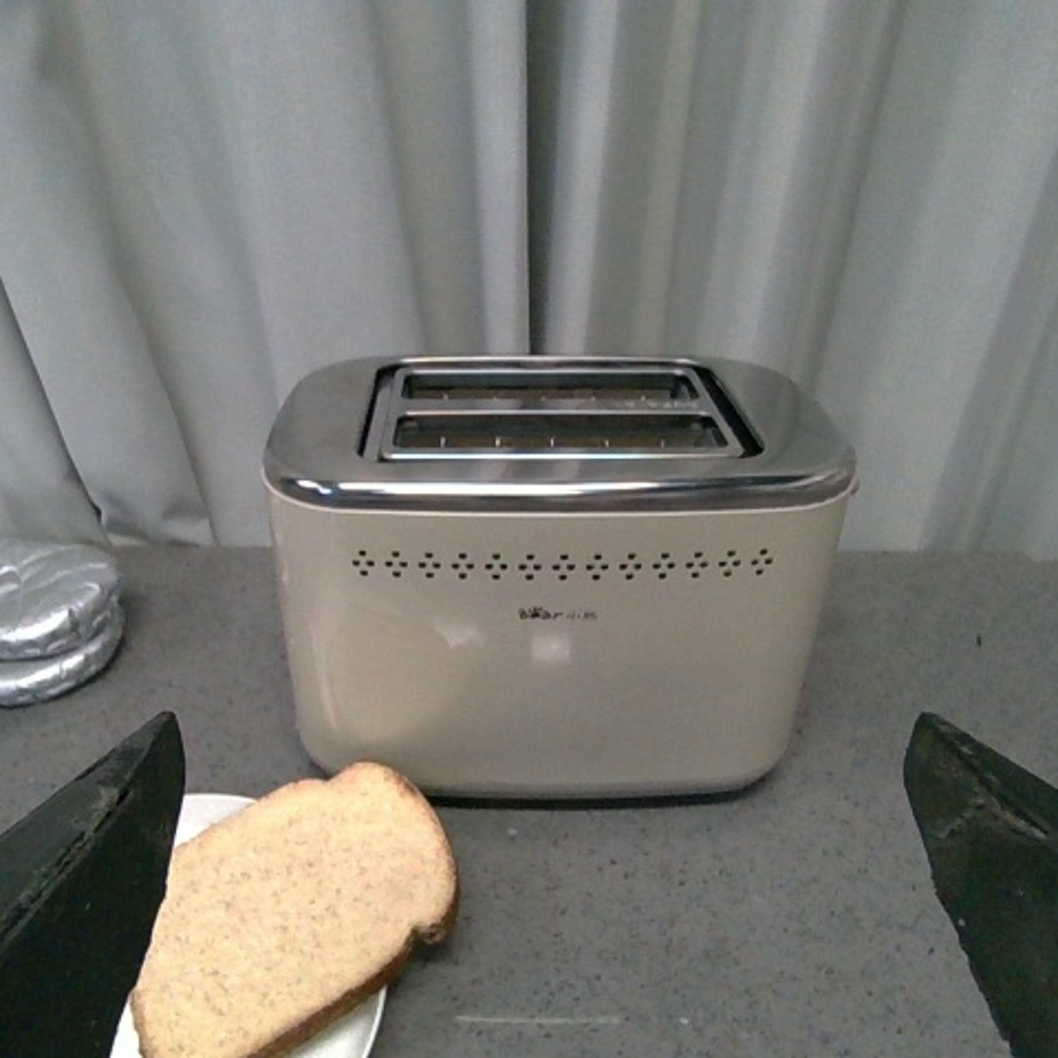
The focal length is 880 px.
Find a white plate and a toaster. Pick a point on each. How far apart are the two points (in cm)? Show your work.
White plate: at (362, 1019), depth ≈ 33.1 cm
Toaster: at (554, 563), depth ≈ 34.9 cm
Offset across the image ≈ 18.9 cm
Depth offset = 34.9 - 33.1 = 1.8 cm
Straight-line distance = sqrt(offset across the image^2 + depth offset^2) = sqrt(18.9^2 + 1.8^2) = 19.0 cm
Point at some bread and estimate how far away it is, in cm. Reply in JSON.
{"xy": [300, 904], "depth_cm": 35.5}
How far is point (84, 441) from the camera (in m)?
0.592
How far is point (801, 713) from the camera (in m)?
0.490
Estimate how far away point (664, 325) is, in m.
0.620
